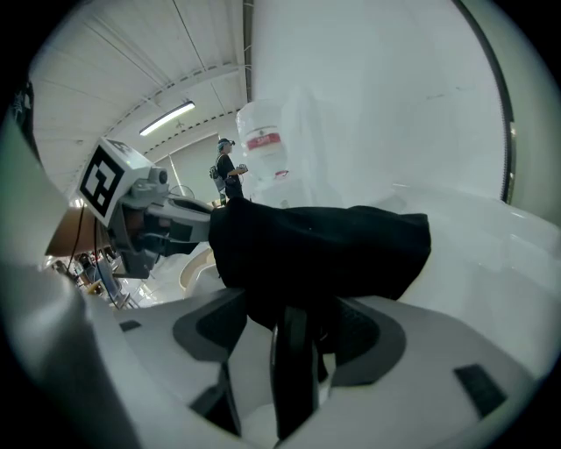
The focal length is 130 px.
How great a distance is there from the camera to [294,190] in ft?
2.578

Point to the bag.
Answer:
(324,245)

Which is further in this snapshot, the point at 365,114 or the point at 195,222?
the point at 365,114

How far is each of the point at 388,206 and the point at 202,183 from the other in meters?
4.439

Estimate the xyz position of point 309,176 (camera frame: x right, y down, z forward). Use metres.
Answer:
(0.190, -0.335, 0.921)

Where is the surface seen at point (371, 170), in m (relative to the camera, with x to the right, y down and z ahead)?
(0.293, -0.175, 0.379)

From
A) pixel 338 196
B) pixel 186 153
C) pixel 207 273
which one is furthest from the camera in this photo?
pixel 186 153

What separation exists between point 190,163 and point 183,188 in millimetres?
792

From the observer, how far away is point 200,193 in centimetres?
366.8

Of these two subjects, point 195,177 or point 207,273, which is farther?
point 195,177

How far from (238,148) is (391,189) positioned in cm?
402.5

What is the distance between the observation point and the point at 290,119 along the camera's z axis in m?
0.757

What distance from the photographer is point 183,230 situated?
0.121 metres

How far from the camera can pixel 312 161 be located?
2.616 feet

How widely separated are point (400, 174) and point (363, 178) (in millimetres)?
158

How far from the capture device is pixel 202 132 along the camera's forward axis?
3.033 metres

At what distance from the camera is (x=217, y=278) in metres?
0.187

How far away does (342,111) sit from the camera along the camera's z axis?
1.260ft
